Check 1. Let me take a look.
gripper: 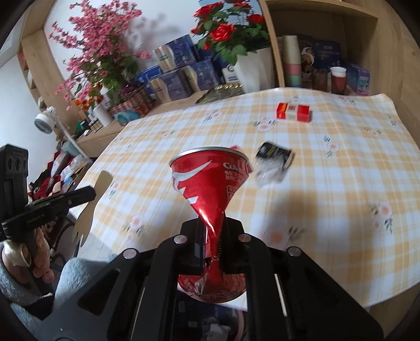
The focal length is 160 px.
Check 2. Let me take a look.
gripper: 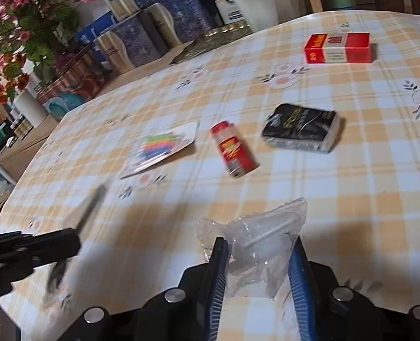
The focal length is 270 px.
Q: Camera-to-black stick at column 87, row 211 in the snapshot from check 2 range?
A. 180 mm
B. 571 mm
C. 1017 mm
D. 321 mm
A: D. 321 mm
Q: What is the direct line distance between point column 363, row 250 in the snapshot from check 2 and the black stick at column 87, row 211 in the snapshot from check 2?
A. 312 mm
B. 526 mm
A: A. 312 mm
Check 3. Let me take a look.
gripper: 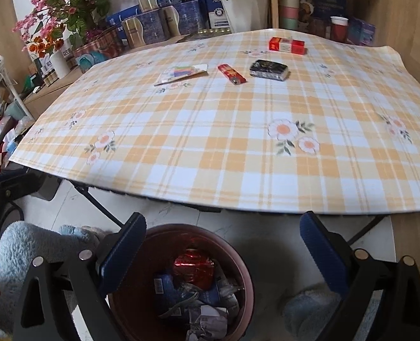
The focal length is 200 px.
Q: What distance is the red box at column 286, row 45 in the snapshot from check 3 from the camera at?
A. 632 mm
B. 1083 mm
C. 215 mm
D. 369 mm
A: D. 369 mm
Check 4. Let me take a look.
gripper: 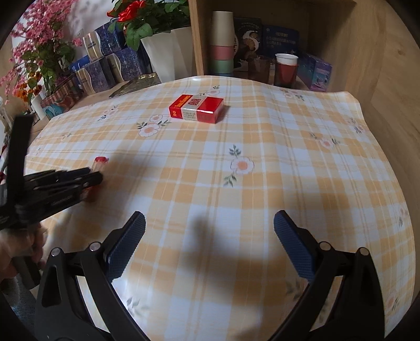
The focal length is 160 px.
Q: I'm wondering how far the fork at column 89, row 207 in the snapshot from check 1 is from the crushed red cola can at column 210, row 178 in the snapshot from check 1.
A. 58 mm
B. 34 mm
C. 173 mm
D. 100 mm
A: C. 173 mm
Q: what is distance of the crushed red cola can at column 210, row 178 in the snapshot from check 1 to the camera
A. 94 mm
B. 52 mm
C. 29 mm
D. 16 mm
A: A. 94 mm
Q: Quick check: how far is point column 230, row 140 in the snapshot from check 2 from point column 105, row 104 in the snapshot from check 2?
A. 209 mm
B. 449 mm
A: B. 449 mm
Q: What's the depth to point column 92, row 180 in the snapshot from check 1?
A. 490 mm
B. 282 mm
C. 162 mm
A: A. 490 mm
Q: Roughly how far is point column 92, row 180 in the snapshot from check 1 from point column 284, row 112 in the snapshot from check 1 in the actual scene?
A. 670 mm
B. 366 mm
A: A. 670 mm
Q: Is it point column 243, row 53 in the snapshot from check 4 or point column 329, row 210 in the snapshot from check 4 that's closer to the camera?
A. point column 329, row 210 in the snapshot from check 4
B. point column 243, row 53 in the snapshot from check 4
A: A. point column 329, row 210 in the snapshot from check 4
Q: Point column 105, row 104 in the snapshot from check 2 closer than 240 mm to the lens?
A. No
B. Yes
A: A. No
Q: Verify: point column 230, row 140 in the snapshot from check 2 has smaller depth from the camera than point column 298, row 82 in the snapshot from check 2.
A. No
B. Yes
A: B. Yes
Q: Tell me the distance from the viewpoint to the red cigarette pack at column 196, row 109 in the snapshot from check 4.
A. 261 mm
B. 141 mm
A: A. 261 mm
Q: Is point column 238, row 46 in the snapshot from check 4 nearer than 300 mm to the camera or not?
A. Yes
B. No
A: B. No
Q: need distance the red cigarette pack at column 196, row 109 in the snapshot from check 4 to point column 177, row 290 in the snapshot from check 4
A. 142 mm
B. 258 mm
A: B. 258 mm
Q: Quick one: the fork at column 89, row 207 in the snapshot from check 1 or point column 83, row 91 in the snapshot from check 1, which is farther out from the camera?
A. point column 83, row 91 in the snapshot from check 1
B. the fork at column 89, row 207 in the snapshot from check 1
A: A. point column 83, row 91 in the snapshot from check 1
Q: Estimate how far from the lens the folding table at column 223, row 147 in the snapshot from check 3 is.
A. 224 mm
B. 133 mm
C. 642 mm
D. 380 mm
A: A. 224 mm
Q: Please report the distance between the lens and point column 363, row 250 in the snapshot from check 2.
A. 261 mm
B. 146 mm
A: B. 146 mm
